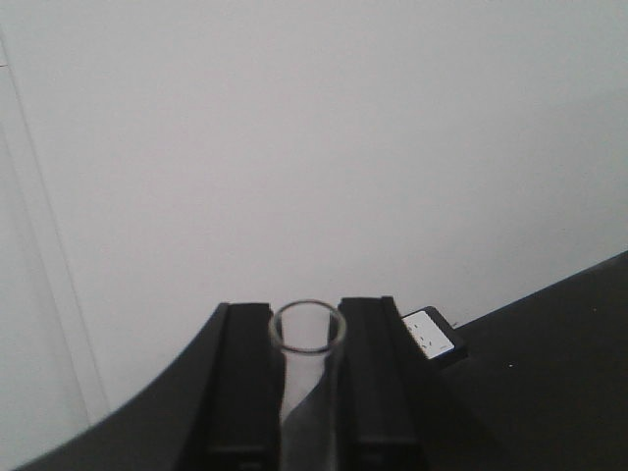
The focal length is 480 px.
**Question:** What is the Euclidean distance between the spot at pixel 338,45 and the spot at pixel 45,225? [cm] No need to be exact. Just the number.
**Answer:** 49

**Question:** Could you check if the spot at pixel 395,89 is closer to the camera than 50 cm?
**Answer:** no

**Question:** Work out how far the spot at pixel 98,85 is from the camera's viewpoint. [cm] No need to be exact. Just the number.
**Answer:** 61

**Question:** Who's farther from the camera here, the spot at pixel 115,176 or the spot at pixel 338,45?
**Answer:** spot at pixel 338,45

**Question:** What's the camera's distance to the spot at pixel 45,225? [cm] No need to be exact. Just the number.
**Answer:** 60

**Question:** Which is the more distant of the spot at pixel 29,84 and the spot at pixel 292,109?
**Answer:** spot at pixel 292,109

